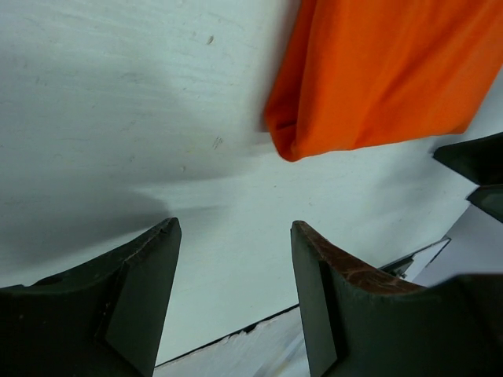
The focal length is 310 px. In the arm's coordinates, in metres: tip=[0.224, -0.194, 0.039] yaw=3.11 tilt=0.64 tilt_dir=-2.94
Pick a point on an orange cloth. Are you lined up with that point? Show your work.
Orange cloth: pixel (376, 72)
Going straight down, the gripper lands at: (208, 198)
Offset right in the image ≈ 0.096 m
Offset up in the image ≈ 0.050 m
Image right, in the arm's axes = (cos(yaw), sin(yaw)) = (cos(3.11), sin(3.11)) = (-1.000, 0.032)
Image up, in the arm's axes = (-sin(yaw), cos(yaw)) = (-0.032, -1.000)
Move = offset right × image right + offset up × image up = 0.096 × (-1.000, 0.032) + 0.050 × (-0.032, -1.000) = (-0.098, -0.047) m
Target = tip + move = (0.224, -0.194) + (-0.098, -0.047) = (0.126, -0.241) m
Length of the move = √((-0.098)² + (-0.047)²) = 0.109 m
Lined up (within 0.02 m)? 0.109 ≥ 0.02, so no
